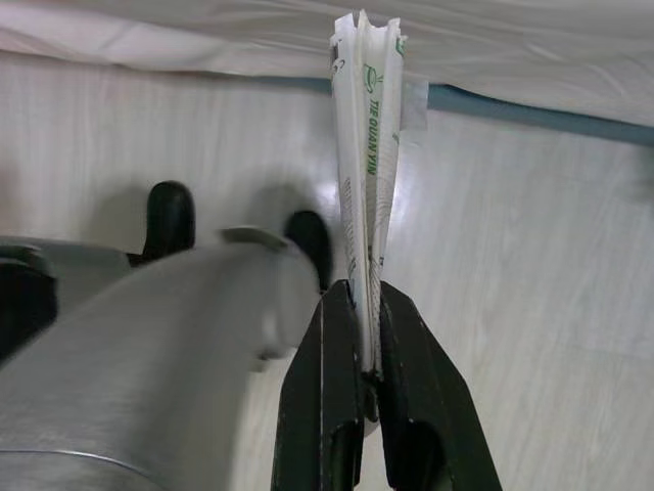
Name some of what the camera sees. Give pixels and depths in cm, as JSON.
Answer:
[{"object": "pale wood floor", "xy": [531, 235], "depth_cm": 64.1}, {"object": "folded white paper packet", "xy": [367, 134], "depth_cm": 10.3}]

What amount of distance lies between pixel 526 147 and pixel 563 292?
0.764 feet

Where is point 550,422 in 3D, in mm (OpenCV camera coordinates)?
(372, 307, 686)

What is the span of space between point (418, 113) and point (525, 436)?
0.56m

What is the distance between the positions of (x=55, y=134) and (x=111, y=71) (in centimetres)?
13.3

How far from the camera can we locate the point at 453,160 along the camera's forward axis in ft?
2.01

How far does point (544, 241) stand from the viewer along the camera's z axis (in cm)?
64.0

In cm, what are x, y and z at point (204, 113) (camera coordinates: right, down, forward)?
(-17.9, -18.4, 60.9)

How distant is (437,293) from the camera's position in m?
0.66

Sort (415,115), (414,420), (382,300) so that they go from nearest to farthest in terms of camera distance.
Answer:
(414,420) < (382,300) < (415,115)

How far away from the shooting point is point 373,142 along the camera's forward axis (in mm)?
103

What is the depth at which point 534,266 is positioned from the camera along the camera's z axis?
2.120 ft

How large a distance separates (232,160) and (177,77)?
0.14 meters

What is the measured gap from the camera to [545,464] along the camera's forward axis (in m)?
0.69

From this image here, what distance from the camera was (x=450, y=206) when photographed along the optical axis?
630mm

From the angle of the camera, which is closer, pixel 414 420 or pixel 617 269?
pixel 414 420

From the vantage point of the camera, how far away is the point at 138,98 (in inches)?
23.98

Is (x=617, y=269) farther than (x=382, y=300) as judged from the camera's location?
Yes
